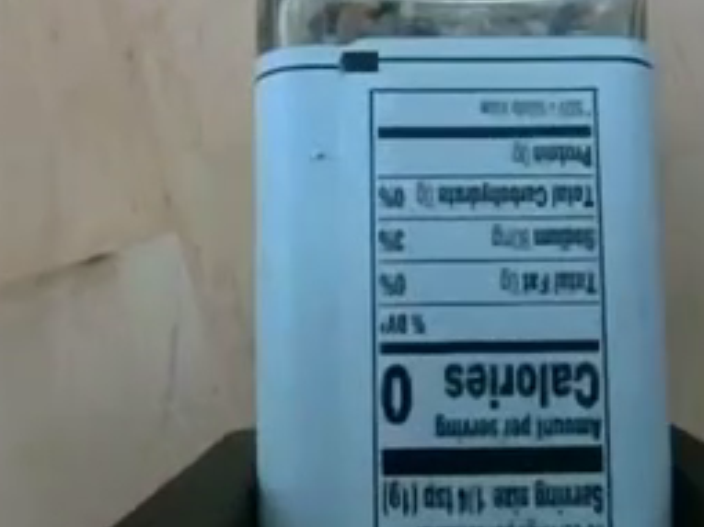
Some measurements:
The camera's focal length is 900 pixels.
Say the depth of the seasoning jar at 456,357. about 8.5cm
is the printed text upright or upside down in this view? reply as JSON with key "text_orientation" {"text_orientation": "upside down"}
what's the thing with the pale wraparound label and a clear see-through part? It's a seasoning jar.
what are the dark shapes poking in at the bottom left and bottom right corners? gripper fingers
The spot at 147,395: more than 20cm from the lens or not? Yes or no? no
